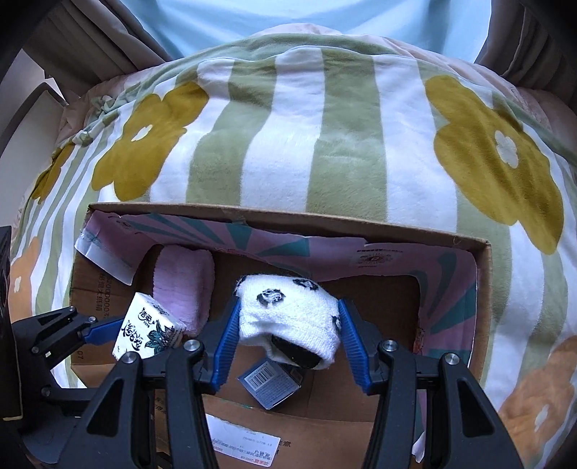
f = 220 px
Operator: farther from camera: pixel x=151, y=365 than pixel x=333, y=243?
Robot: no
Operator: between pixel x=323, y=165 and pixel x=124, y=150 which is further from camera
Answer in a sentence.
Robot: That's pixel x=124, y=150.
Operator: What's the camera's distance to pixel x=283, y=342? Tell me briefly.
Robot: Close to 0.103 m.
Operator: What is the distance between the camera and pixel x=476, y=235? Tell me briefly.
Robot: Maybe 0.144 m.
